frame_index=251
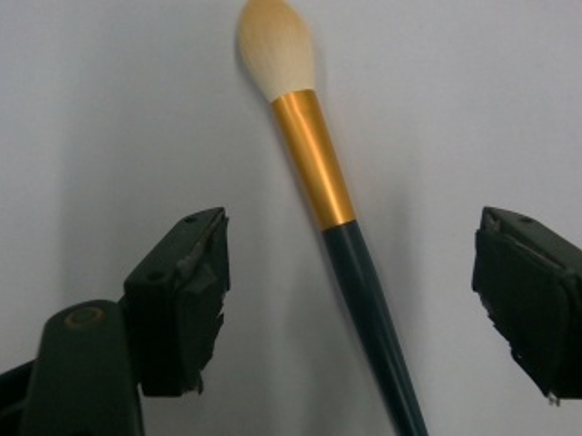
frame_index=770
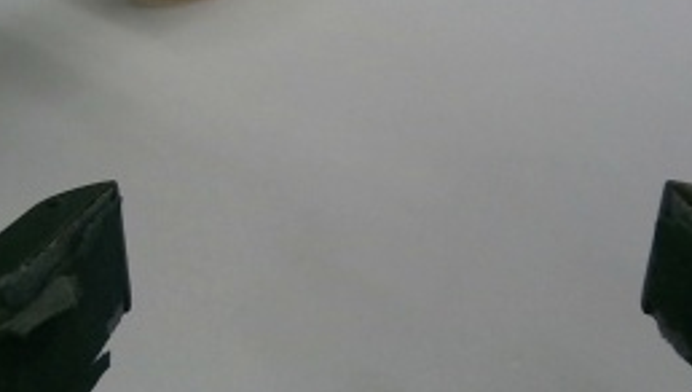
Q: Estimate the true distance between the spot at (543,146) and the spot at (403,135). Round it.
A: about 0.05 m
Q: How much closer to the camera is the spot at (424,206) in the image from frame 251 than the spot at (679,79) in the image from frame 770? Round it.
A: 0.10 m
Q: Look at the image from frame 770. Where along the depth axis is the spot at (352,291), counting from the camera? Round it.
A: about 0.20 m
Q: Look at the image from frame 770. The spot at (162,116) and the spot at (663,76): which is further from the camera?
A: the spot at (162,116)
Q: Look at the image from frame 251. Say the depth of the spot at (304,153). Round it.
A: about 0.13 m
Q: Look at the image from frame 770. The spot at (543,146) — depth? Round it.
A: about 0.22 m
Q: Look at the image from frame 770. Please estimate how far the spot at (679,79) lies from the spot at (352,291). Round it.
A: about 0.16 m
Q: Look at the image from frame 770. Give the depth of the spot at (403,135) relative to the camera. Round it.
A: about 0.24 m
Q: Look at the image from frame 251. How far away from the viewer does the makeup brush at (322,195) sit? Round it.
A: about 0.13 m
